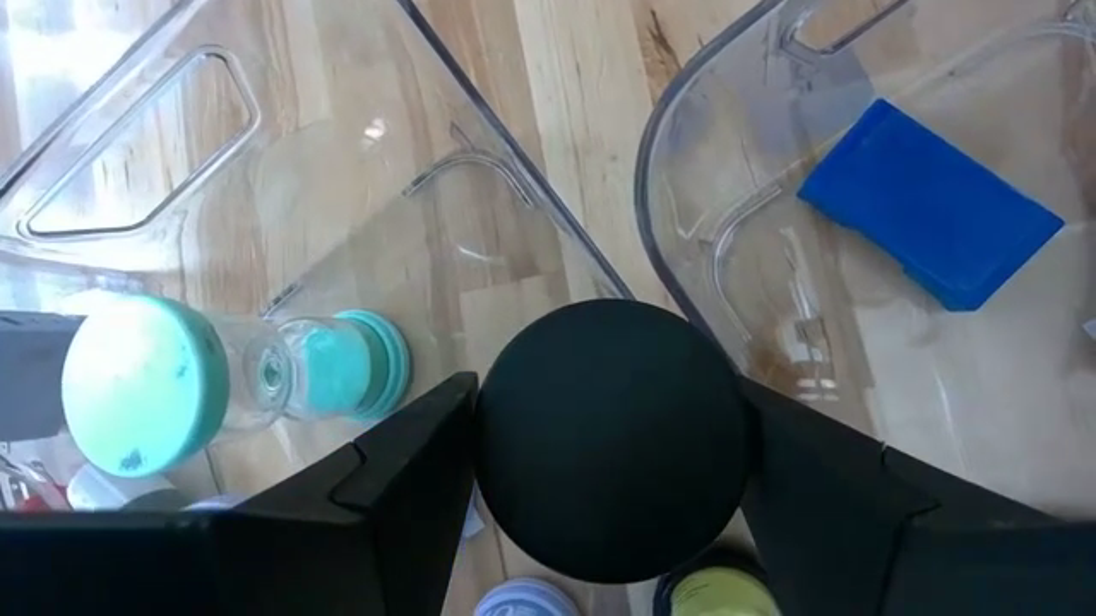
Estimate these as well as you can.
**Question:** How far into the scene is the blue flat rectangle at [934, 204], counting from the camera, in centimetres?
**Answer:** 16.7 cm

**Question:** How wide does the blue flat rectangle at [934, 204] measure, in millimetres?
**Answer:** 36 mm

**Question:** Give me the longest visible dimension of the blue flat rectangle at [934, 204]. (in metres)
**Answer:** 0.064 m

